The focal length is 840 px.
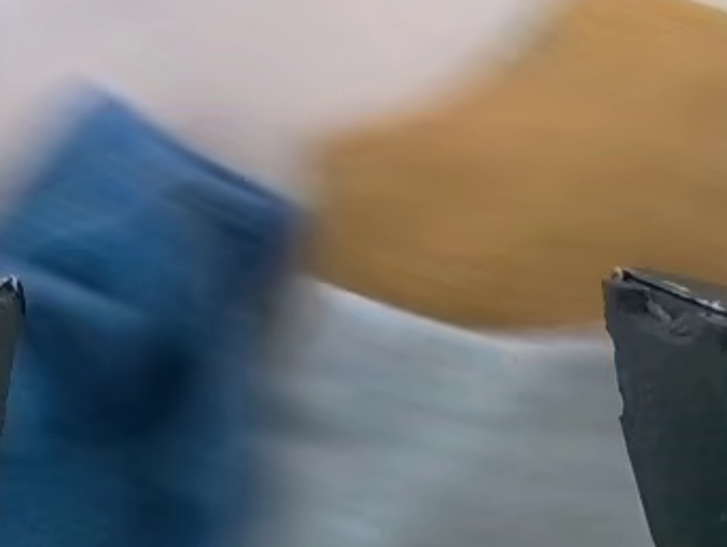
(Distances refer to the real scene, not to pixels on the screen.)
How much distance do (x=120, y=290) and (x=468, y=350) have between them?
5.8cm

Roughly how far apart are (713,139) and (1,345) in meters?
0.127

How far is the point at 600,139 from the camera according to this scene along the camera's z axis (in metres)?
0.162

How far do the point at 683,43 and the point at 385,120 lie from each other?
0.059 meters

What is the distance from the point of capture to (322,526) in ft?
0.436

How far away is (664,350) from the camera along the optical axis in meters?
0.093

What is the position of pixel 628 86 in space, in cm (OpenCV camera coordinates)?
(5.0, -3.6, 16.7)

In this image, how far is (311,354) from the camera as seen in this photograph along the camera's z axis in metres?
0.149

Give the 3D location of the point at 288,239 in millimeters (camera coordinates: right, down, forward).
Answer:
(-15, -7, 166)

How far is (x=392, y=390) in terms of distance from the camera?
0.460ft

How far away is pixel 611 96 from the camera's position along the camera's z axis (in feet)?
0.547

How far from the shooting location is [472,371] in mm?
137

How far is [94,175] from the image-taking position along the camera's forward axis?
0.153 meters

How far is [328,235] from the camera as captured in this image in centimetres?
16.7

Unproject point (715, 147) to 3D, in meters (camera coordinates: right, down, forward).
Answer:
(0.061, -0.022, 0.157)
